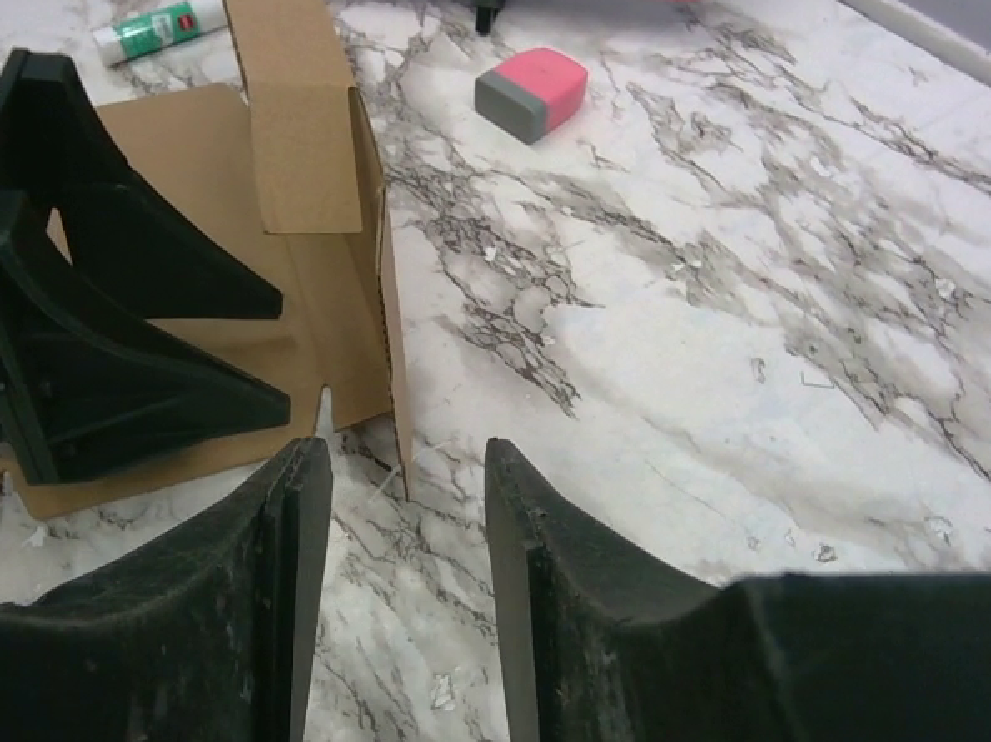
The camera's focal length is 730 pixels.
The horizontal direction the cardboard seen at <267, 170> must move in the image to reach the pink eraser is right.
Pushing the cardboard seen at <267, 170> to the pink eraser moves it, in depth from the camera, farther
